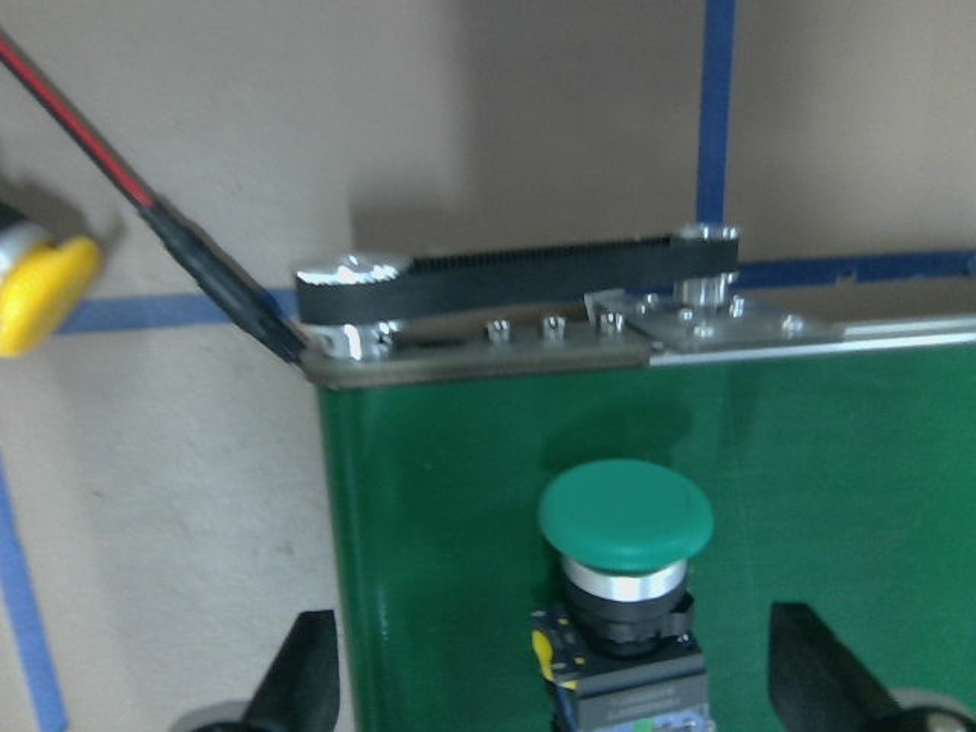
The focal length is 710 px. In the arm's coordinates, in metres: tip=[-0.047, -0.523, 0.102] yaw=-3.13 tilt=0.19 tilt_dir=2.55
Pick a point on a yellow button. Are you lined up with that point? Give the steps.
Yellow button: at (46, 285)
Where the gripper would land: (517, 549)
Gap right in the picture: about -0.130 m
Gap up in the picture: about 0.074 m
Picture right, in the arm's axes = (cos(yaw), sin(yaw)) = (cos(-3.13), sin(-3.13)) = (-1.000, -0.012)
Picture up, in the arm's axes = (-sin(yaw), cos(yaw)) = (0.012, -1.000)
Move = gap right * picture right + gap up * picture up = -0.130 * (-1.000, -0.012) + 0.074 * (0.012, -1.000) = (0.131, -0.072) m
Goal = tip + move = (-0.047, -0.523) + (0.131, -0.072) = (0.084, -0.595) m
Distance to move = sqrt(0.131^2 + (-0.072)^2) = 0.149 m
Lined up (within 0.02 m)? 0.149 >= 0.02, so no
